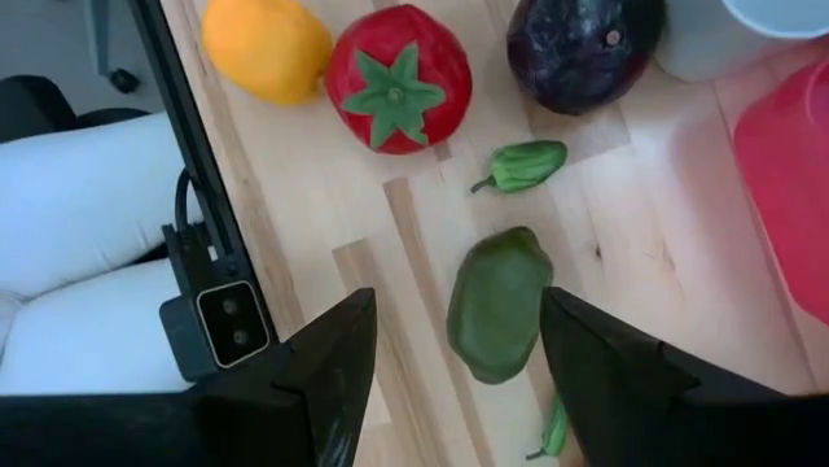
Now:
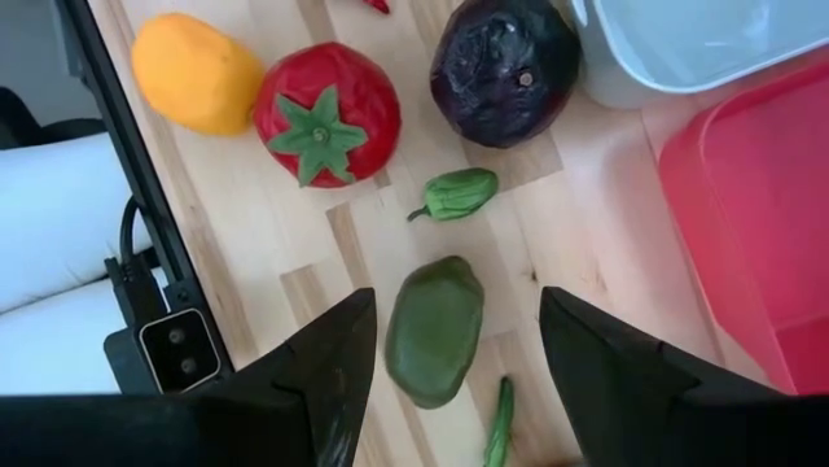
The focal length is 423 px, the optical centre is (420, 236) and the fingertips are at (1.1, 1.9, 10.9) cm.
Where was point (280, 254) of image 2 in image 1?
[333, 228]
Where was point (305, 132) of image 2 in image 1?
[380, 92]
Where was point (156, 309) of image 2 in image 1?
[210, 278]
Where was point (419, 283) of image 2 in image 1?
[486, 253]
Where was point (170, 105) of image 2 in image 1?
[237, 69]
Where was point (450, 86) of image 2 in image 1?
[531, 45]
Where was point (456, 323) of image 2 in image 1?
[524, 294]
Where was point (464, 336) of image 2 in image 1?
[531, 308]
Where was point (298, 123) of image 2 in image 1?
[375, 82]
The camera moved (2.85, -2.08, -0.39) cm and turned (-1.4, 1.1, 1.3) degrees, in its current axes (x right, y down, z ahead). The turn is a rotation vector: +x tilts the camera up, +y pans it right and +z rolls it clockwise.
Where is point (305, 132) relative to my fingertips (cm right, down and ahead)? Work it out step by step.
In image 1: (380, 92)
Lens distortion: small
Corrected for the turn = (380, 92) rotated by (1.4, -1.1, -1.3) degrees = (368, 81)
Disparity in x = 368 − 305 = 63 px
Pixels from centre = 368 − 420 = -52 px
Depth = (focal length × move right − pixels from centre × move ahead) ÷ disparity = (423 × 2.85 − (-52) × (-0.39)) ÷ 63 = (1205.55 − 20.28) ÷ 63 = 1185.27 ÷ 63 = 18.8 cm
Right of the camera = (x − centre x) × depth ÷ focal length = (305 − 420) × 18.8 ÷ 423 = -5.1 cm
Down from the camera = (y − centre y) × depth ÷ focal length = (132 − 236) × 18.8 ÷ 423 = -4.6 cm
Offset = (right, down, depth) − fingertips = (-5.1, -4.6, 18.8) − (1.1, 1.9, 10.9) = (-6.2, -6.5, 7.9) cm
Would closing now pinch that exact spot? no
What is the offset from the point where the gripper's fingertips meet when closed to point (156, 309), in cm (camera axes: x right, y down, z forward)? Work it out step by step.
In image 1: (210, 278)
Lens distortion: small
Corrected for the turn = (210, 278) rotated by (1.4, -1.1, -1.3) degrees = (201, 273)
Disparity in x = 201 − 156 = 45 px
Pixels from centre = 201 − 420 = -219 px
Depth = (focal length × move right − pixels from centre × move ahead) ÷ disparity = (423 × 2.85 − (-219) × (-0.39)) ÷ 45 = (1205.55 − 85.41) ÷ 45 = 1120.14 ÷ 45 = 24.9 cm
Right of the camera ≈ -15.8 cm
Down from the camera ≈ 4.3 cm
Offset = (right, down, depth) − fingertips = (-15.8, 4.3, 24.9) − (1.1, 1.9, 10.9) = (-16.9, 2.4, 14.0) cm
Would closing now pinch that exact spot? no
